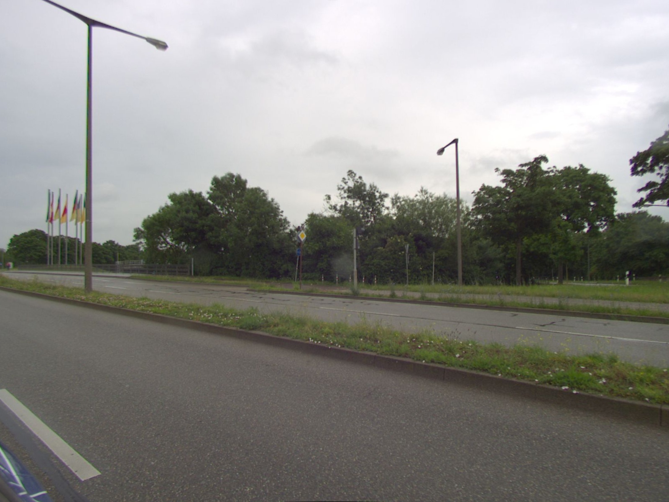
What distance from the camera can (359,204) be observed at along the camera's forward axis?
50.8 m

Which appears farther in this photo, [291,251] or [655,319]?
[291,251]

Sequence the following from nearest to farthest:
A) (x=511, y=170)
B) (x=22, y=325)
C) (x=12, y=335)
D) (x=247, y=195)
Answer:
(x=12, y=335) → (x=22, y=325) → (x=511, y=170) → (x=247, y=195)

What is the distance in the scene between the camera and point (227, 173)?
135 ft

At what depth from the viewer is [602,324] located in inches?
389

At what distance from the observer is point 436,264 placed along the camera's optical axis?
36.1m

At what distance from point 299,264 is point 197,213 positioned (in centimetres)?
1050

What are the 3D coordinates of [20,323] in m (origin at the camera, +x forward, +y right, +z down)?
(9.65, -7.25, 1.63)

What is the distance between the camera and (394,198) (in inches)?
1616

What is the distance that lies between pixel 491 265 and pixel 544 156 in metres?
14.4

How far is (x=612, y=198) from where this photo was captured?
162ft

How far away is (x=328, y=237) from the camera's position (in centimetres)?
3535

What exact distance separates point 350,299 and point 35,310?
1075 centimetres

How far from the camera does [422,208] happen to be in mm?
44835

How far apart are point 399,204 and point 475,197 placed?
785 centimetres

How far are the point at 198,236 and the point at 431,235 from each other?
22416mm

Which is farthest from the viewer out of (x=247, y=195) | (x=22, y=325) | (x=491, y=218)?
(x=247, y=195)

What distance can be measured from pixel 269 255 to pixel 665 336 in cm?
3219

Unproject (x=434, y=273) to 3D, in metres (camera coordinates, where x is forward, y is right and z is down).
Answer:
(36.40, 8.73, 1.90)

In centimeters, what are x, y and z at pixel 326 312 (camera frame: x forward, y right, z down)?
(1206, -22, 173)

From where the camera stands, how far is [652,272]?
75279 mm

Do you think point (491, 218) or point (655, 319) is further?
point (491, 218)
